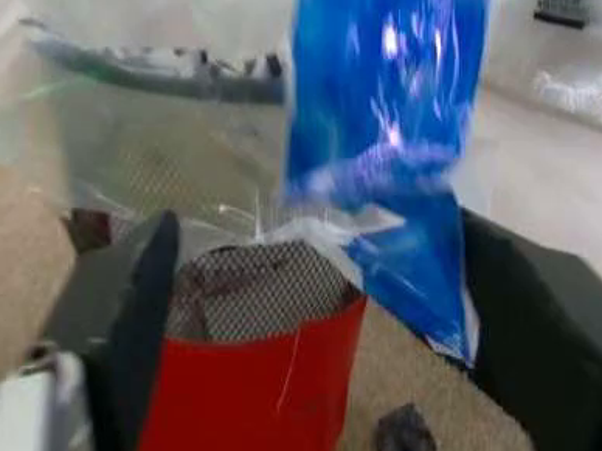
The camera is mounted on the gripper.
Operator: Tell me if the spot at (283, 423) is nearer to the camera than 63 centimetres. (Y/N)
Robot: Y.
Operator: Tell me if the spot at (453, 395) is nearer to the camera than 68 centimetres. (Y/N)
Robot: Y.
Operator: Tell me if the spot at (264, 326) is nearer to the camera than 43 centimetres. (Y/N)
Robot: Y.
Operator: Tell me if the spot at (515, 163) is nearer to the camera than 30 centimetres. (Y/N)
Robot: N.
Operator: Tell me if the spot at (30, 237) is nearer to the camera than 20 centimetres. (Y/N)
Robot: N.
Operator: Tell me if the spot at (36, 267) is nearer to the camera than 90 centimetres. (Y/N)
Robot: Y.
